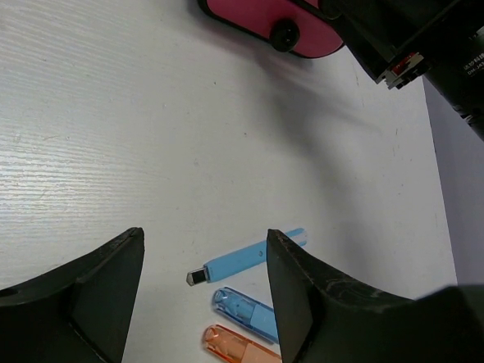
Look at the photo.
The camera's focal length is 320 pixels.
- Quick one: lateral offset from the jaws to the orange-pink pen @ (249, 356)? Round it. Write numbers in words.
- Three centimetres right
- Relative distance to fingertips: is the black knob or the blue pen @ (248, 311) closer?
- The blue pen
